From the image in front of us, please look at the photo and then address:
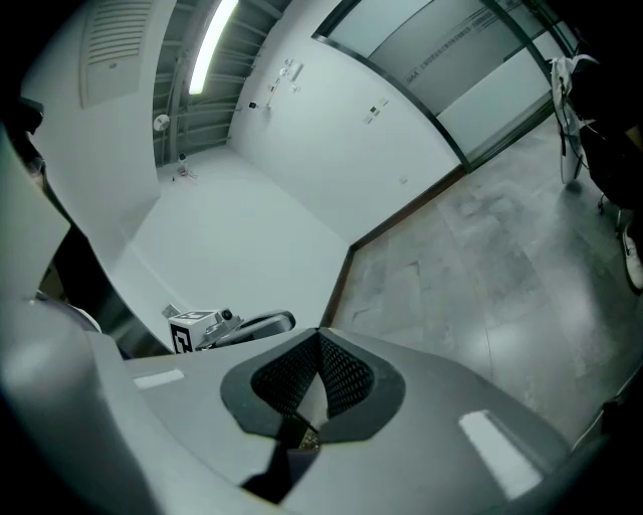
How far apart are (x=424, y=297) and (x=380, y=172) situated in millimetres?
1642

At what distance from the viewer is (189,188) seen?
1.57 meters

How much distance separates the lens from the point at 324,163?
203.2 cm

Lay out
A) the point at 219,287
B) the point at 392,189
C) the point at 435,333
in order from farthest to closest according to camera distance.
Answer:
the point at 392,189
the point at 219,287
the point at 435,333

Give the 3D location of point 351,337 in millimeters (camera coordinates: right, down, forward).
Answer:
(21, 57, 95)

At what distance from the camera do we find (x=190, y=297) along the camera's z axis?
3.830 ft

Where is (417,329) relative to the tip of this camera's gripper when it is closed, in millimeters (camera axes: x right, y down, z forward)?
(706, 486, 805)

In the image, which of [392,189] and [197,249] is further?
[392,189]

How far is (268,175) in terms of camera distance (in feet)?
8.11

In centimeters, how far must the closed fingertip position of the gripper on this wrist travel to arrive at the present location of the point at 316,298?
195.6

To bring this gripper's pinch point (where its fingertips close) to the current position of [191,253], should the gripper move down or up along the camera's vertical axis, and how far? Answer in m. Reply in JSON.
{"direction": "up", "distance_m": 0.053}

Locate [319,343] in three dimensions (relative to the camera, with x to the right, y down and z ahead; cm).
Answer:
(0.0, 6.5, 10.0)

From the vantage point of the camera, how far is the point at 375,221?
2.34m

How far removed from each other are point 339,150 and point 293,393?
2.33 meters

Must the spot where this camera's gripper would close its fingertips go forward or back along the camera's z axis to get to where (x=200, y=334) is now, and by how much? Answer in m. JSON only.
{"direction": "forward", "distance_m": 0.058}

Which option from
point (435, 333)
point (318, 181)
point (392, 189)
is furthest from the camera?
point (318, 181)

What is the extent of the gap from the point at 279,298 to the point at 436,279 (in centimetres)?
158.8

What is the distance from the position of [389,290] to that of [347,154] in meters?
1.79

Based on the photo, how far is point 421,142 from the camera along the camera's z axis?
1380 millimetres

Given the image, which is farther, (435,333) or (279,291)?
(279,291)

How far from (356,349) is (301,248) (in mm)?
2148

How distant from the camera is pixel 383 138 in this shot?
1.53 metres

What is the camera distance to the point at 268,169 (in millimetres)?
2394

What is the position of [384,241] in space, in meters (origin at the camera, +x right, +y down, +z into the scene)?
(0.971, -0.181, 2.176)

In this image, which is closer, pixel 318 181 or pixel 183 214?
pixel 183 214

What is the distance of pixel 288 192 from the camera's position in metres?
2.58

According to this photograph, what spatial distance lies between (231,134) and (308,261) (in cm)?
271.9
